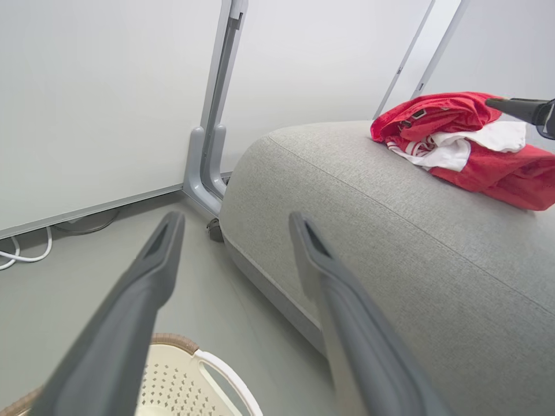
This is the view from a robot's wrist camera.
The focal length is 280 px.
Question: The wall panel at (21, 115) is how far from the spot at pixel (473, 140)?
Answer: My estimate is 67.9 cm.

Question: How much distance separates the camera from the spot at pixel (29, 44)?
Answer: 34.4 cm from the camera.

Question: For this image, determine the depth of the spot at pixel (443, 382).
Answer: The spot at pixel (443, 382) sits about 34.7 cm away.

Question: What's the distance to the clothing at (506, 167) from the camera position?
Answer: Roughly 39.6 cm.

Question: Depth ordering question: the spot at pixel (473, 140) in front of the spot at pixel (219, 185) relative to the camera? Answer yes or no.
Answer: Yes.

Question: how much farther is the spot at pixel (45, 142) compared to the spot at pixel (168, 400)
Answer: About 6.4 cm.

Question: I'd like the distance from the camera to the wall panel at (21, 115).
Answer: Somewhere near 38.1 cm.

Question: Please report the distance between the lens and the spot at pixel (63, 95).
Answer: 41.3 cm.

